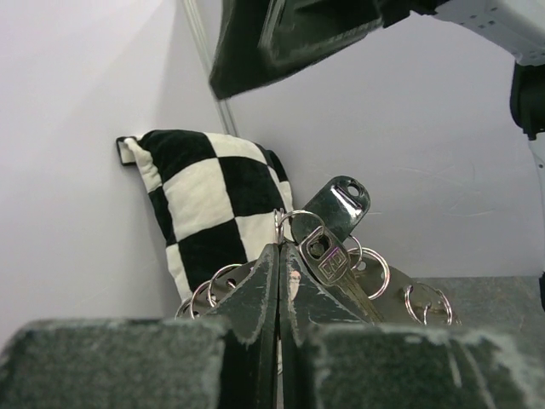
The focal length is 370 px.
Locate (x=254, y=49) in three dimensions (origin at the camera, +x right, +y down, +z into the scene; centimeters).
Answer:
(-1.1, -9.0, 21.4)

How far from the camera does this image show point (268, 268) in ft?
0.376

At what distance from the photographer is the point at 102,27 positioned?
855 mm

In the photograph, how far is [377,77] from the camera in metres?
0.842

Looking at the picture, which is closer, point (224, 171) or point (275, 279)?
point (275, 279)

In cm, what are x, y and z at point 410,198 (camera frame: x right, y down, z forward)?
(33.3, -1.5, 87.5)

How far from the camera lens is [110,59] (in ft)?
2.817

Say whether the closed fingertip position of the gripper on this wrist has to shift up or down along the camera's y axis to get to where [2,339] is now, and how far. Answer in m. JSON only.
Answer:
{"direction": "down", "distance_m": 0.208}

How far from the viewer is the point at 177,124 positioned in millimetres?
986

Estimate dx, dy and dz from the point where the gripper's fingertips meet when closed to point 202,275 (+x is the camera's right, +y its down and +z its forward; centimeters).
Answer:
(-14.9, 12.9, 62.4)

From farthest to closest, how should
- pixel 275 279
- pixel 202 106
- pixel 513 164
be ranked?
pixel 202 106 > pixel 513 164 > pixel 275 279

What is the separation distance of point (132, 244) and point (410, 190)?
2.159 ft

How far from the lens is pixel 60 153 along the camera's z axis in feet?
2.438

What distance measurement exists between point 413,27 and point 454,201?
39.0 centimetres

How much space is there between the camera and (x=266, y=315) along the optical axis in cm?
8.0

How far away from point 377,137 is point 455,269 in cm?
36.6

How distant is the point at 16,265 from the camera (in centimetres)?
65.8

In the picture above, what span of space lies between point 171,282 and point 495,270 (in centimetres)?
75.2

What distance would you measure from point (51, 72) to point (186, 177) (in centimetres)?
33.7

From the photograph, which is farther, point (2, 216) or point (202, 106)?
point (202, 106)

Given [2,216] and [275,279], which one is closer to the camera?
[275,279]

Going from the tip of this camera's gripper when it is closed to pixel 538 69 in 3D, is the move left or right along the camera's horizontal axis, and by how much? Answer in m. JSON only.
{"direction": "right", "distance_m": 0.307}

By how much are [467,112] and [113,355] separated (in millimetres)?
867

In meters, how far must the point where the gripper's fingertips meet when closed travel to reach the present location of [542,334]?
0.643

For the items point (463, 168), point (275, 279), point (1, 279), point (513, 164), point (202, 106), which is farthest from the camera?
point (202, 106)

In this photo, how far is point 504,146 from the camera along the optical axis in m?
0.737

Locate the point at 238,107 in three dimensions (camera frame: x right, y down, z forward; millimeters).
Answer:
(-101, -285, 1091)
